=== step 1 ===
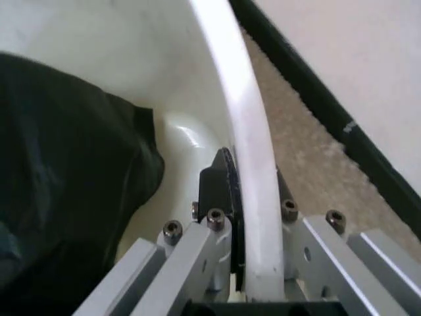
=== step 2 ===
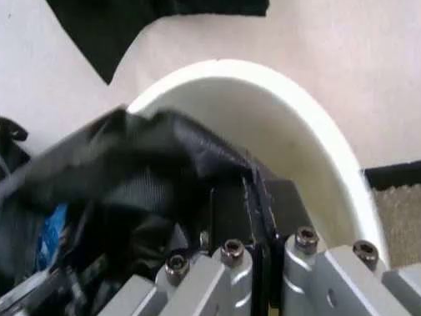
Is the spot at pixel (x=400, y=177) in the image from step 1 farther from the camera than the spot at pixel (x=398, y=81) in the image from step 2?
no
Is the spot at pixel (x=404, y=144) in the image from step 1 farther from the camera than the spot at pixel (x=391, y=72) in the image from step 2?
no
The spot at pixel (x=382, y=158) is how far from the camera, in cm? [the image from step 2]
52.1cm
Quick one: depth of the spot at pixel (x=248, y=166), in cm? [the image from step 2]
12.9cm
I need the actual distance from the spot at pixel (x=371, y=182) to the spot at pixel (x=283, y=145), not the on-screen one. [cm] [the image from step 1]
15.5cm
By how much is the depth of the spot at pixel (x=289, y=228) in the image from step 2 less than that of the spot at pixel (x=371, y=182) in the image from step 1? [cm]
26.4cm
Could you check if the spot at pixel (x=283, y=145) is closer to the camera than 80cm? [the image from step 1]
yes
